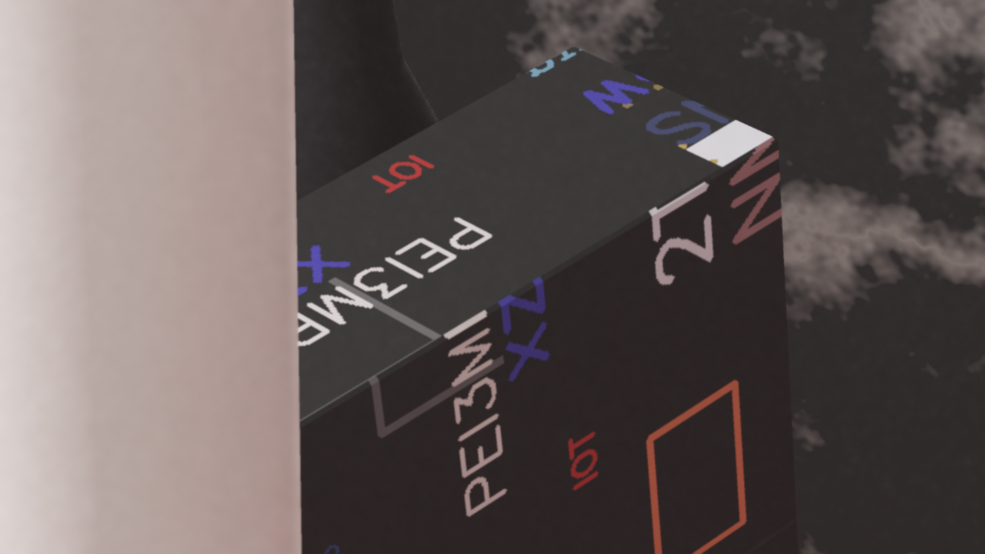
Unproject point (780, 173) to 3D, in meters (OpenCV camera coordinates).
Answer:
(0.103, -0.037, 1.263)

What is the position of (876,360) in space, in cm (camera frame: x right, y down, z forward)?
(14.0, 3.0, 129.2)

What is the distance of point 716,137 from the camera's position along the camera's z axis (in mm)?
711

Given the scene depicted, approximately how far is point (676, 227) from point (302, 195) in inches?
5.85

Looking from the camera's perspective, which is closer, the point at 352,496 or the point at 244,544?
the point at 244,544

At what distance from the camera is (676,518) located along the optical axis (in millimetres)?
732

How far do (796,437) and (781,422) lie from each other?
23.02 inches

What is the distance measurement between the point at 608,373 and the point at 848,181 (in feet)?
1.857

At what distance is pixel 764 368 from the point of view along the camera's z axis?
735mm

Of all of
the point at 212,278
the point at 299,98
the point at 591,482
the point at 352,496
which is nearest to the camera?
the point at 212,278

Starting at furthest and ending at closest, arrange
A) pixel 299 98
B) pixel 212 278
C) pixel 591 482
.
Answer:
1. pixel 299 98
2. pixel 591 482
3. pixel 212 278

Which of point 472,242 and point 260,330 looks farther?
point 472,242

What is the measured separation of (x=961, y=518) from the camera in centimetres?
131.7

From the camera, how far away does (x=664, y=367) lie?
2.332 feet

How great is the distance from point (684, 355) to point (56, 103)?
0.902 feet

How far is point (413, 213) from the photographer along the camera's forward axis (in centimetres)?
69.7

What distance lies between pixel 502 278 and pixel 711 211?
2.03 inches

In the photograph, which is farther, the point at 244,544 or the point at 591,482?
the point at 591,482

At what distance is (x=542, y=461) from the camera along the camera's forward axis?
0.695 m

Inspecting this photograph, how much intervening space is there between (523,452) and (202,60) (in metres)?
0.240

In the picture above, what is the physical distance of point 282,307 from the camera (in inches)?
19.39

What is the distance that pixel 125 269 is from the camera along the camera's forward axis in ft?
1.540

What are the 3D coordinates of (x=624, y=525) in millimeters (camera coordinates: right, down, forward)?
(27, 50, 721)
